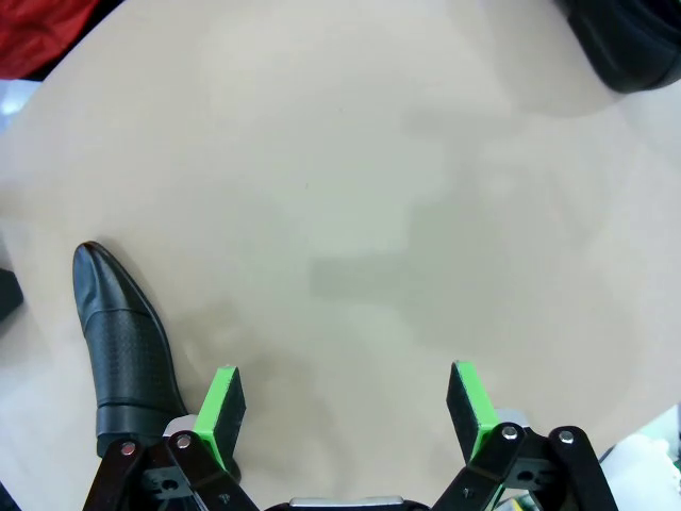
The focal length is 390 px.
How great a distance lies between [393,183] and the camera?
0.26m

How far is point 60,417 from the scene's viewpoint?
0.36 metres

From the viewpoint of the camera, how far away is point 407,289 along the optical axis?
0.28 metres

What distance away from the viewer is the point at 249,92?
266mm

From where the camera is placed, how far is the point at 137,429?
24.7cm

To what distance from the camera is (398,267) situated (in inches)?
10.79

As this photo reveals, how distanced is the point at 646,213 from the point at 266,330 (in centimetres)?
32.2

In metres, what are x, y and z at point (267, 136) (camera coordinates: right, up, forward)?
(-0.054, 0.093, 0.271)

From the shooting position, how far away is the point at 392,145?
26.0 cm

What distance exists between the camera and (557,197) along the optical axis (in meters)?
0.25

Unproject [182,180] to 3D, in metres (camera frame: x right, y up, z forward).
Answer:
(-0.127, 0.066, 0.286)

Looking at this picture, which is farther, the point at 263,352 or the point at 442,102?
the point at 263,352

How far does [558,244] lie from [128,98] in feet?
1.22

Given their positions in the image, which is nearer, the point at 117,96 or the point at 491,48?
the point at 491,48

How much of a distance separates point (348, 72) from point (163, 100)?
0.15m

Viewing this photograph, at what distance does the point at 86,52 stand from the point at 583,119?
0.45m

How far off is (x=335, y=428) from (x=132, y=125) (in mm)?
313

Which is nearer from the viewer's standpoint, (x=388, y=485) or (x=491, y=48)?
(x=491, y=48)

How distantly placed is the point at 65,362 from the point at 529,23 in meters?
0.55

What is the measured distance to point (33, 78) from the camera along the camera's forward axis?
45.5 cm

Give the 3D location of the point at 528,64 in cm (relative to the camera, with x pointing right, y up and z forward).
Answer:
(13.8, 14.6, 23.4)
